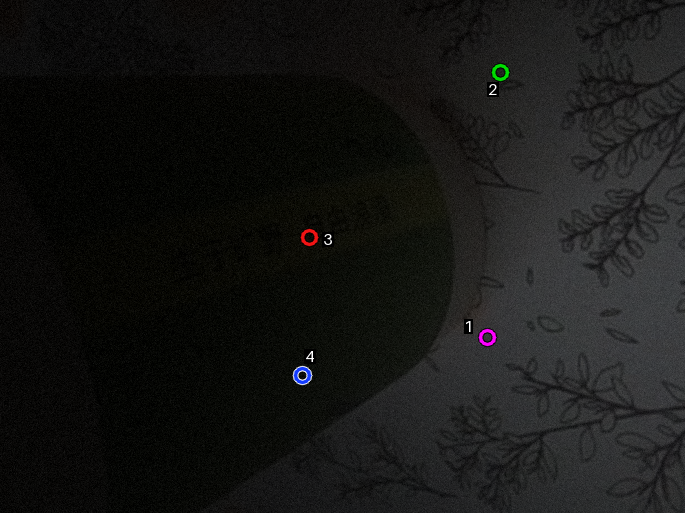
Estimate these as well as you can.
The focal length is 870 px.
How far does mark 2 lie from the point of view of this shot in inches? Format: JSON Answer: {"estimate_in": 6.4}
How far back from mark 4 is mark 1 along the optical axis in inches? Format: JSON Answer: {"estimate_in": 1.9}
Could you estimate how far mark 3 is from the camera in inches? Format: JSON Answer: {"estimate_in": 5.2}
